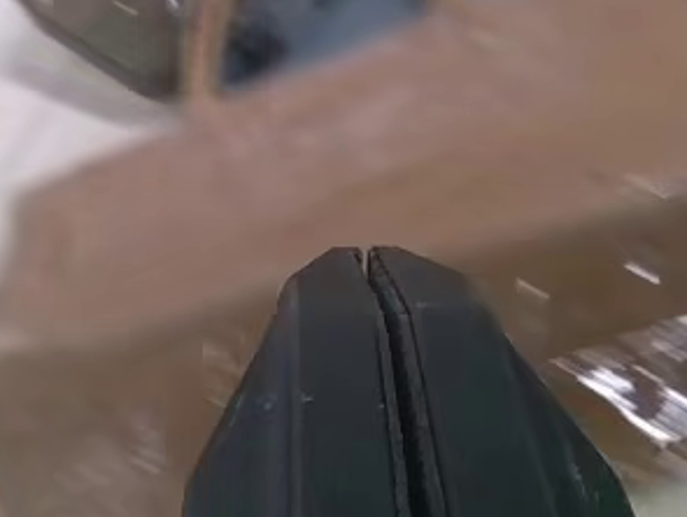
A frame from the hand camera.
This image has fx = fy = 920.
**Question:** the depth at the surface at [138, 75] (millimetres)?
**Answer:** 290 millimetres from the camera.

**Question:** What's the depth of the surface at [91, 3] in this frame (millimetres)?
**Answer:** It's about 305 millimetres away.

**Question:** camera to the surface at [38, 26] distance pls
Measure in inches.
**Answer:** It's 12.0 inches away.

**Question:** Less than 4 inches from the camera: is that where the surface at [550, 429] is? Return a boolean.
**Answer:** True

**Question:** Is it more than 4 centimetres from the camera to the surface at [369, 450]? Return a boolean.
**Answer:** True

